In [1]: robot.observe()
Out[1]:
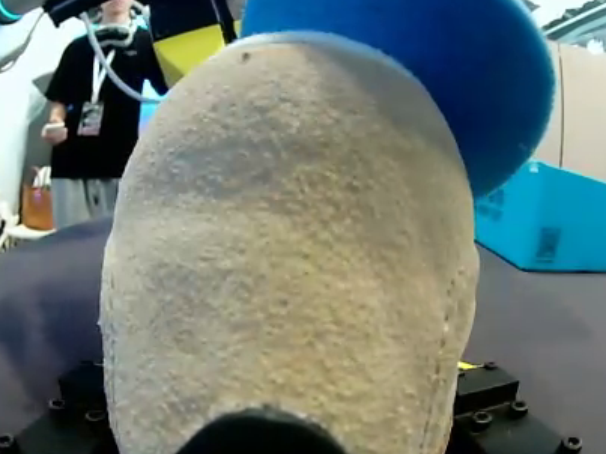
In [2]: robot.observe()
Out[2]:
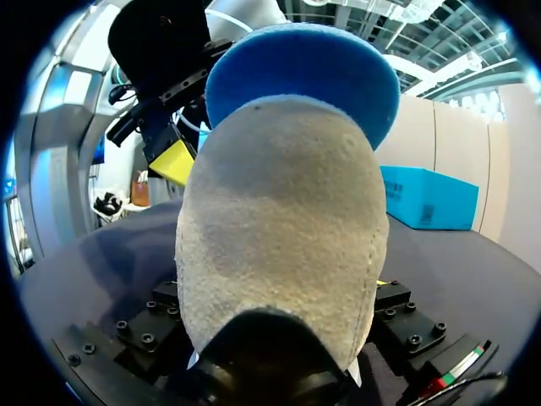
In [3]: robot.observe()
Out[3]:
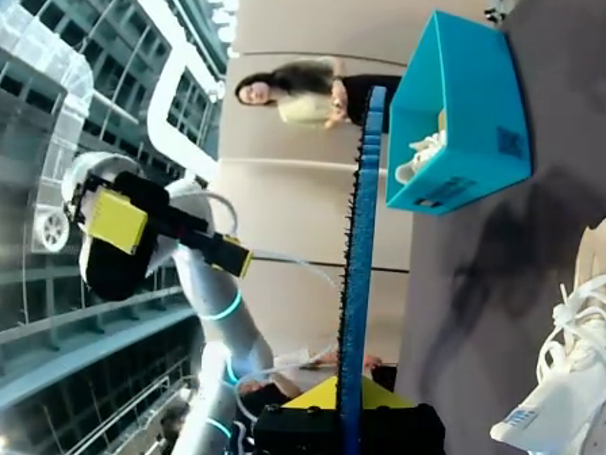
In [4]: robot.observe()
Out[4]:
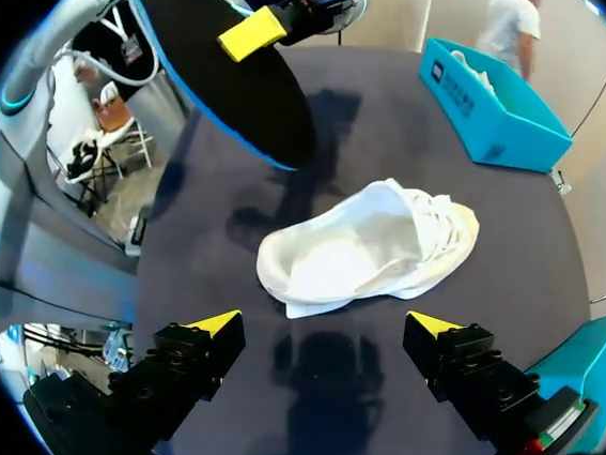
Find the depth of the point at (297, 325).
263 mm

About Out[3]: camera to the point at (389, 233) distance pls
1630 mm

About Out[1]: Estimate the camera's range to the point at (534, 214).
328 mm

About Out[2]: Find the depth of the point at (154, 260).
163 mm

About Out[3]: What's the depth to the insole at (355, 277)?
80 mm

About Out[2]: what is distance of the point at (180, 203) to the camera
420 mm

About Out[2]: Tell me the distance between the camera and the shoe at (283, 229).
46 mm

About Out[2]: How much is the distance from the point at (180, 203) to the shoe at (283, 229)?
462 mm

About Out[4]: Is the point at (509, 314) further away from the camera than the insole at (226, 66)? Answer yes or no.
yes

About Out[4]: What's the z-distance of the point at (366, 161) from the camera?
358 mm

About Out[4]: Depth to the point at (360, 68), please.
515 mm

